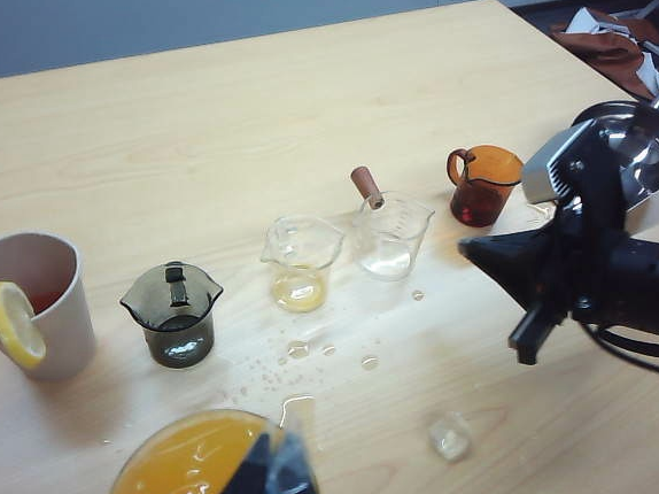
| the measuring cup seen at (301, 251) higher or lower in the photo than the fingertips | Higher |
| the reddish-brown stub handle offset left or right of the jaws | Right: 4.1 cm |
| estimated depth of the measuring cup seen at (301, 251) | 48.6 cm |
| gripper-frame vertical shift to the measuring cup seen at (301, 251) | Down: 15.9 cm |
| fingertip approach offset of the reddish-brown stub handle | 40.1 cm |
